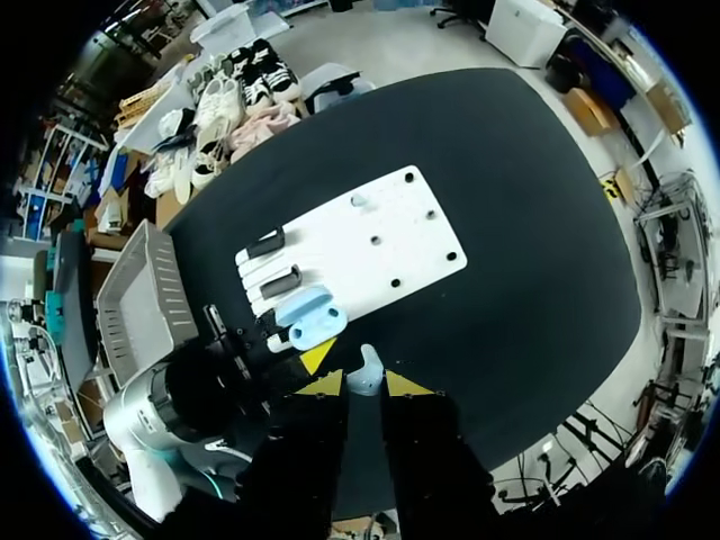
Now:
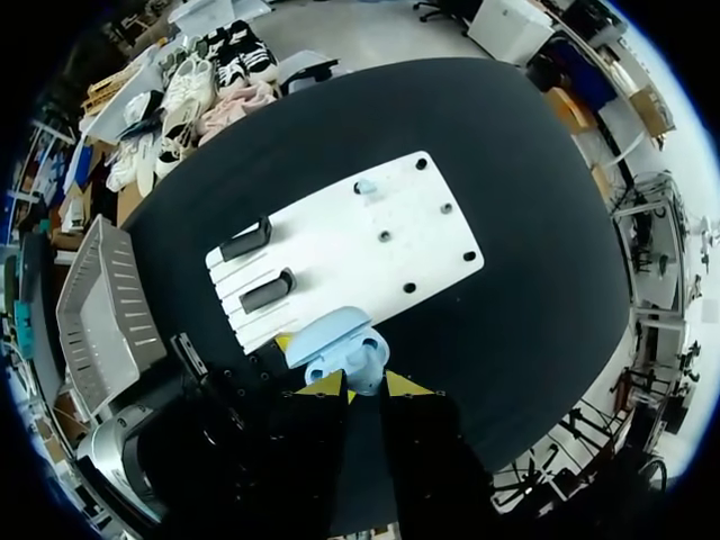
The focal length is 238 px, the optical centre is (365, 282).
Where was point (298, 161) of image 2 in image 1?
[309, 179]
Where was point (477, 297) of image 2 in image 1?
[461, 294]
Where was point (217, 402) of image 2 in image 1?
[229, 352]
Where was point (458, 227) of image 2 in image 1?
[441, 231]
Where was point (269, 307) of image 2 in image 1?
[282, 296]
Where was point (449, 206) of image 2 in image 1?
[432, 213]
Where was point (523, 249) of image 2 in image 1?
[510, 250]
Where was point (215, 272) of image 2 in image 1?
[242, 268]
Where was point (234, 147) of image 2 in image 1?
[258, 167]
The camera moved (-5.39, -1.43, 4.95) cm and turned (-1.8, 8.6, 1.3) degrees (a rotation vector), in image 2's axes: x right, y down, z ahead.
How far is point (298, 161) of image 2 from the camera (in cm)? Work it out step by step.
Same point in image 1: (309, 179)
Lens distortion: too large to triangulate
Estimated depth ≈ 25.3 cm
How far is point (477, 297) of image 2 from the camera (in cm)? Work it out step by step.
Same point in image 1: (461, 294)
Lens distortion: too large to triangulate
Estimated depth ≈ 26.3 cm
